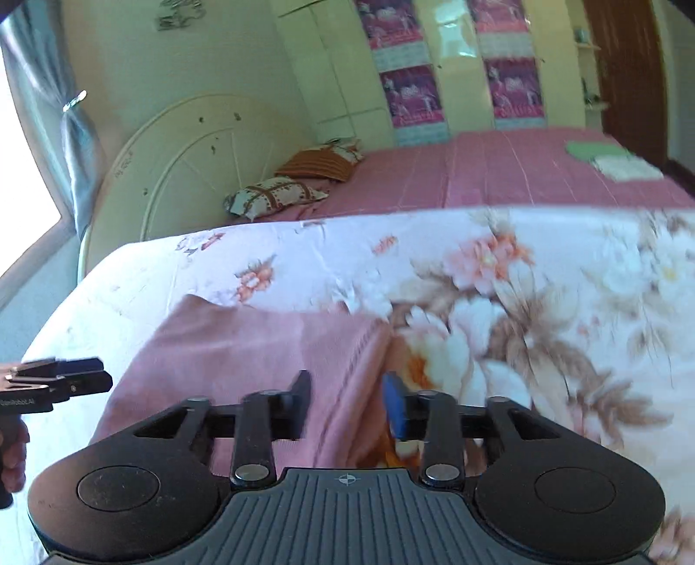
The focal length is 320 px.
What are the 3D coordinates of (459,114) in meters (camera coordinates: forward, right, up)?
(1.871, 0.767, 1.287)

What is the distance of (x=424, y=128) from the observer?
201.4cm

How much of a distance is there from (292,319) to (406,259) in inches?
5.20

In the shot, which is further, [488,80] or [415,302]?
[488,80]

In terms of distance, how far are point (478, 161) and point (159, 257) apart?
1.192m

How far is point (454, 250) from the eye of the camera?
0.313 m

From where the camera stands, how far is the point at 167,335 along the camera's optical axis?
27.2 cm

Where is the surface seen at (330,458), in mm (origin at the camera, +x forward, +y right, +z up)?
(147, -8, -77)

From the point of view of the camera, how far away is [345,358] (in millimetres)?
211

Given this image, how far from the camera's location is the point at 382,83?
6.139 ft

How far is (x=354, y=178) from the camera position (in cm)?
151.0

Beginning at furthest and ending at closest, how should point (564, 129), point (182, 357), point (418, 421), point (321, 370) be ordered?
point (564, 129) > point (182, 357) > point (321, 370) > point (418, 421)

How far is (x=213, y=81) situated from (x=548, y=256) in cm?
169.1

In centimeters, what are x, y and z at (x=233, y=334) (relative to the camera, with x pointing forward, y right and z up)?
(27.1, -9.9, -2.7)

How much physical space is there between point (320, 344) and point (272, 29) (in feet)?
8.029

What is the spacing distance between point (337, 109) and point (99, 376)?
239.5 cm

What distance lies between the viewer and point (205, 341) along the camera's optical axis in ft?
0.869

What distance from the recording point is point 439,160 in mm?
1407

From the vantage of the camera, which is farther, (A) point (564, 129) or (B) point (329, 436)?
(A) point (564, 129)

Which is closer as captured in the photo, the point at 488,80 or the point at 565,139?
the point at 565,139

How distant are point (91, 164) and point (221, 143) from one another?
2.313 ft

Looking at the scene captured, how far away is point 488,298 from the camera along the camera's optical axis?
24.9 centimetres

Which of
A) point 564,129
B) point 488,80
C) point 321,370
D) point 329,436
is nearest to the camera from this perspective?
point 329,436
